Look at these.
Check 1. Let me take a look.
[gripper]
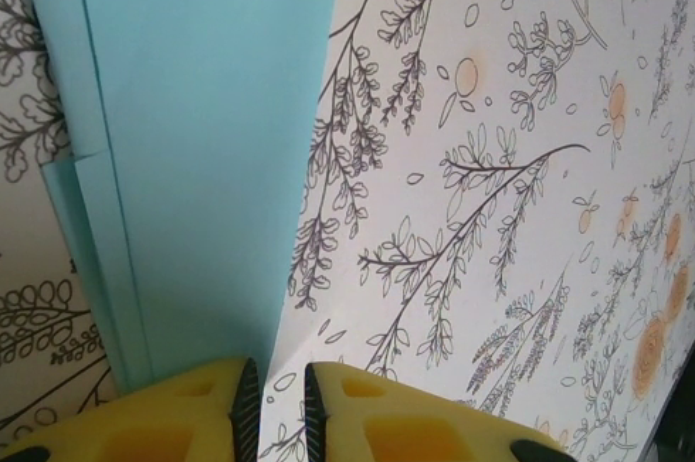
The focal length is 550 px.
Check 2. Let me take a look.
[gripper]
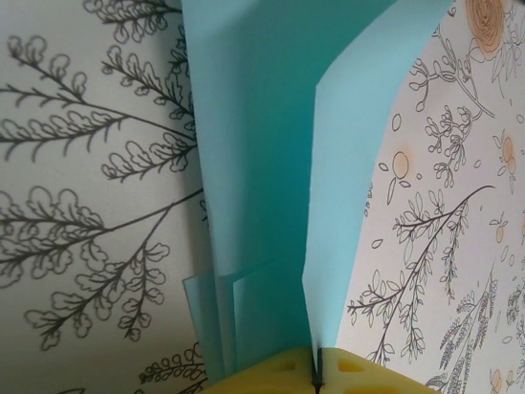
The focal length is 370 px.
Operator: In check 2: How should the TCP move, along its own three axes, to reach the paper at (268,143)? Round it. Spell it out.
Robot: left one centimetre, then up five centimetres, then forward one centimetre
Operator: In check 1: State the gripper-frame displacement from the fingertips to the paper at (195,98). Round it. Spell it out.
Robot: left one centimetre, then up five centimetres, then forward one centimetre
